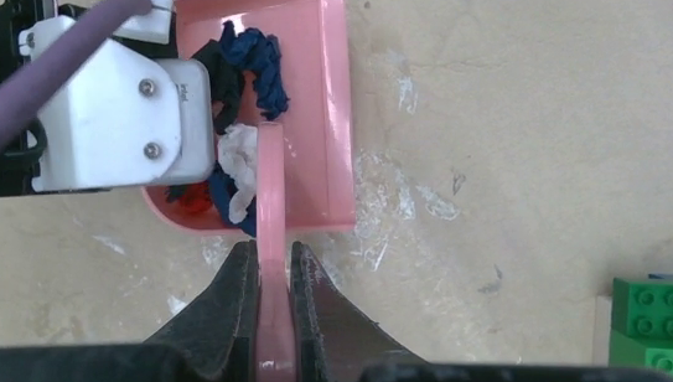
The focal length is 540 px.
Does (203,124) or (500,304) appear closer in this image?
(203,124)

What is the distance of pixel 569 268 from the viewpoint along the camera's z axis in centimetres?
36.7

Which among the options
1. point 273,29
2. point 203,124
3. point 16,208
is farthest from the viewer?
point 16,208

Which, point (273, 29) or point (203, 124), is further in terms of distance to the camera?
point (273, 29)

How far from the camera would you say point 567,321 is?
368 mm

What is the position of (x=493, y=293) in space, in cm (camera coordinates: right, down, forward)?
(10.2, 6.7, 36.7)

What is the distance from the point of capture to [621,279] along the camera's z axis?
339mm

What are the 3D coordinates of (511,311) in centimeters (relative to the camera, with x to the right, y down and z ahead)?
(11.4, 7.9, 36.7)

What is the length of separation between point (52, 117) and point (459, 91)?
0.26 m

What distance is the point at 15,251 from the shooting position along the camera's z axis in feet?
1.18

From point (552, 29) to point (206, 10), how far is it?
222mm

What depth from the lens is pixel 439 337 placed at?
1.204 feet

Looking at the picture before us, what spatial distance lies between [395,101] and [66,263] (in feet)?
0.83

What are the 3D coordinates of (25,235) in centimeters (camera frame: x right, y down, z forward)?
(-22.0, 3.1, 35.9)

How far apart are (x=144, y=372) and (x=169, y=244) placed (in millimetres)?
345

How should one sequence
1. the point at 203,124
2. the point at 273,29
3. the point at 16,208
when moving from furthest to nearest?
1. the point at 16,208
2. the point at 273,29
3. the point at 203,124

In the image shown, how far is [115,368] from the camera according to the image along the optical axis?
3.2cm

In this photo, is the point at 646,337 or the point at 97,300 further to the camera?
the point at 97,300

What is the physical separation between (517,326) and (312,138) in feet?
0.61

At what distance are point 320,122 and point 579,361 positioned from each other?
232mm

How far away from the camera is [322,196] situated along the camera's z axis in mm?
325

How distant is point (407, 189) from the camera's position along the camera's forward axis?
0.36 m

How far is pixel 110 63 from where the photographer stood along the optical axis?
159 mm
